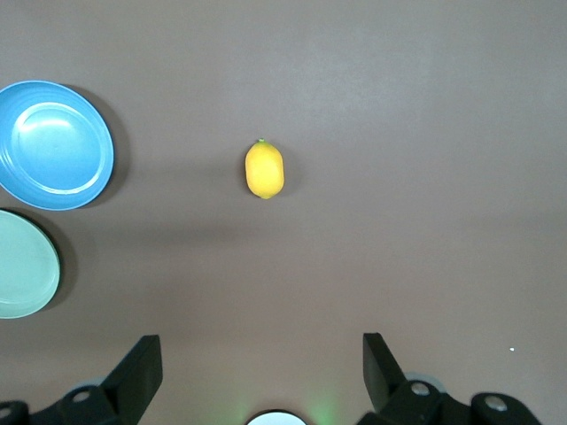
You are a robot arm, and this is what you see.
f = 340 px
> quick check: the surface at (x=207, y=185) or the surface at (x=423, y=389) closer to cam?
the surface at (x=423, y=389)
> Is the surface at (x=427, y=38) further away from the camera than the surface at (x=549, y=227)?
nope
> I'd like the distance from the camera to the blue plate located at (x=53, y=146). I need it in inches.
21.2 inches
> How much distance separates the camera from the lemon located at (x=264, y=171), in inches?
20.2 inches
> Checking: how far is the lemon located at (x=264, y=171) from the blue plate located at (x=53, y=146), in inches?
13.4 inches
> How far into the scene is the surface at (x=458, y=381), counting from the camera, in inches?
27.4 inches
